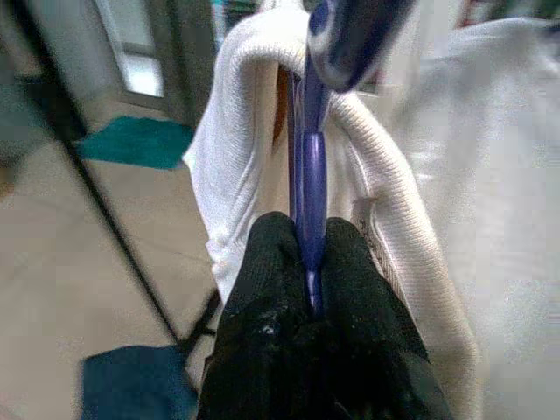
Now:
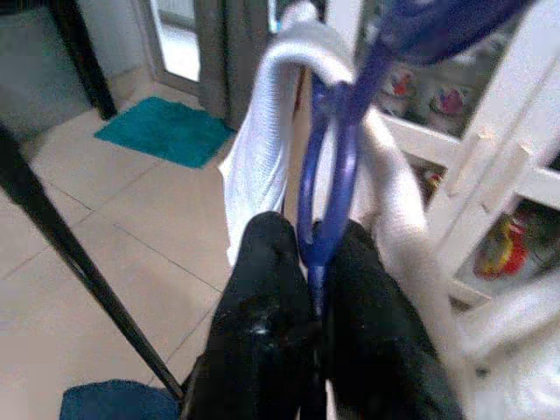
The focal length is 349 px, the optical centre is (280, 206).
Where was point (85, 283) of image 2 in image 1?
[103, 209]
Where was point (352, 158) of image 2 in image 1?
moved
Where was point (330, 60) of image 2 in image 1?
moved
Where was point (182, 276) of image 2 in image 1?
[169, 256]
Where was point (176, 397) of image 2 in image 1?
[178, 343]
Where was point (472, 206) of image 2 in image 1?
hidden
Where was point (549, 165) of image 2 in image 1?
hidden
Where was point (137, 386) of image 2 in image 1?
[142, 347]
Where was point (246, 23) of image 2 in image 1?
[198, 36]
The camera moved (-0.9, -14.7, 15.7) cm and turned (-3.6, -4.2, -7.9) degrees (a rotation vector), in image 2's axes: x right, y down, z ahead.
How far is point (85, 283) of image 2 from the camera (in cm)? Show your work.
In image 1: (103, 209)
Lens distortion: small
Without the rotation = (103, 209) rotated by (3.6, 4.2, 7.9) degrees = (136, 165)
Parallax in y = 165 - 283 = -118 px
Pixels from centre = 165 - 206 = -41 px
Depth = (focal length * move down - pixels from centre * move ahead) / parallax = (349 * (-14.7) - (-41) * 15.7) / (-118) = (-5130.3 - (-643.7)) / (-118) = -4486.6 / (-118) = 38.0 cm
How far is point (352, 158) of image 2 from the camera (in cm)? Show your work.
In image 1: it moved, so can't triangulate
Estimated depth ≈ 6.9 cm
